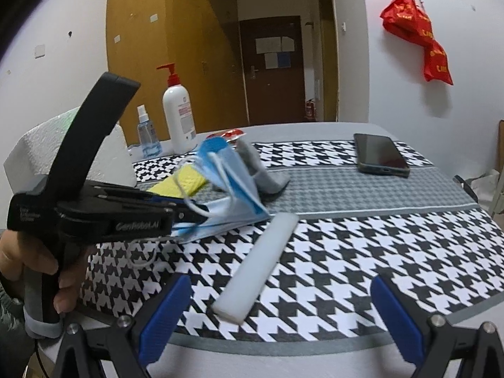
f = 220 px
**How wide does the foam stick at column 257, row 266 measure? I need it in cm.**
2.3

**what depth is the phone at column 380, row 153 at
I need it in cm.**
30.2

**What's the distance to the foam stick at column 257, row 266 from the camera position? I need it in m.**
0.148

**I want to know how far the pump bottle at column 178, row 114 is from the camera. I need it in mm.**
364

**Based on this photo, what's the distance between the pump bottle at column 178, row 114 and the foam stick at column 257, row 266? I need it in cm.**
36.6

